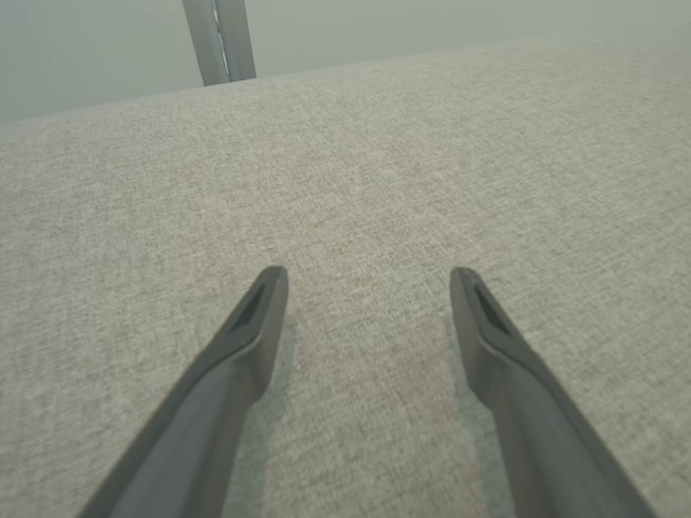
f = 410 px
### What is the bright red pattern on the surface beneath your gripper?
There's no red pattern; it's plain, speckled greyish beige.

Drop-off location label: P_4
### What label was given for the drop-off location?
P_4

### Between the spot at pixel (139, 256) and the spot at pixel (174, 337), what's closest to the camera?
I'd say the spot at pixel (174, 337).

### What distance separates the spot at pixel (47, 281) from the camera? A rough figure will do.
I'd estimate 126 millimetres.

### Depth reading at the metal post seen at (214, 20)? A rough figure will do.
It's about 509 millimetres away.

### Estimate the distance that separates the spot at pixel (139, 256) and the metal post seen at (214, 20). A rough figure will do.
Just about 491 millimetres.

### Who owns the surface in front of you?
I can't tell from the photo.

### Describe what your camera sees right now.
My two dark gripper fingers are open over a broad, speckled greyish-beige surface that looks like fabric. Nothing is between the fingers. Behind the surface there is a pale, plain background with a grey upright piece near the upper left.

